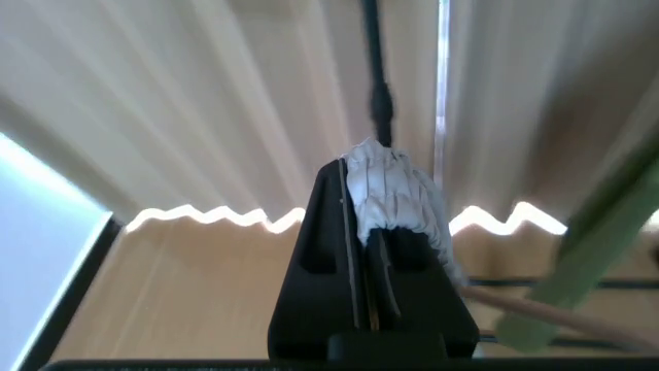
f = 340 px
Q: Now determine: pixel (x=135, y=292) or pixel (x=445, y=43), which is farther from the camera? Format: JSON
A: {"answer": "pixel (x=135, y=292)"}
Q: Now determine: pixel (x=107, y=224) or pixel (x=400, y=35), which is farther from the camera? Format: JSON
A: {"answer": "pixel (x=107, y=224)"}
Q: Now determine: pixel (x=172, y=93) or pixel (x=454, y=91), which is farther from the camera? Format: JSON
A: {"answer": "pixel (x=172, y=93)"}
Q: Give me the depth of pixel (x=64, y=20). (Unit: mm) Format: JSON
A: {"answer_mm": 658}
